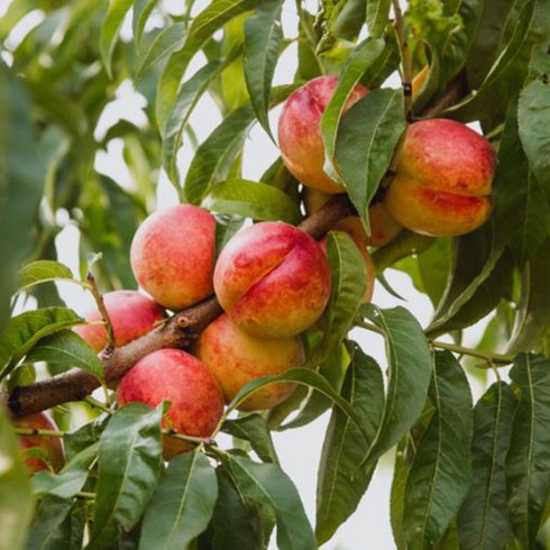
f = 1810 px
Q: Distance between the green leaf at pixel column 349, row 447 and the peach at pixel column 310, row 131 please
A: Roughly 19 cm.
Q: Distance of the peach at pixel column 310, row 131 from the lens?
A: Roughly 107 cm.
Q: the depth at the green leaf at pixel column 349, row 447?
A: Roughly 103 cm.
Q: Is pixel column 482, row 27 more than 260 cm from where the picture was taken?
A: No
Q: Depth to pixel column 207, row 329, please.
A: 108 cm from the camera.
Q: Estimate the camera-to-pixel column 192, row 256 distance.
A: About 109 cm.
